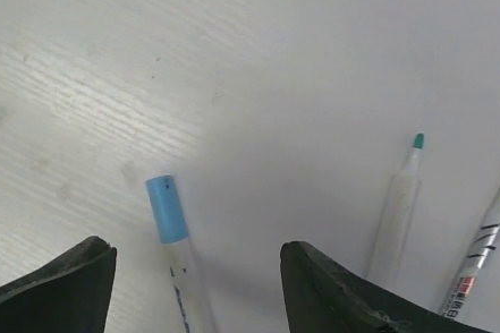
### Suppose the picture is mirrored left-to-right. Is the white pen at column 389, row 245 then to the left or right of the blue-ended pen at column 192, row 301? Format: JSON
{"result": "left"}

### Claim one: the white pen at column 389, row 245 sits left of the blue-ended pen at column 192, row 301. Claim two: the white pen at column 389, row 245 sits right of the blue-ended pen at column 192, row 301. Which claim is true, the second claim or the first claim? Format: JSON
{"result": "the second claim"}

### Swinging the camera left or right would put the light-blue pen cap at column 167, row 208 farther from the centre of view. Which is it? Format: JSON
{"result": "right"}

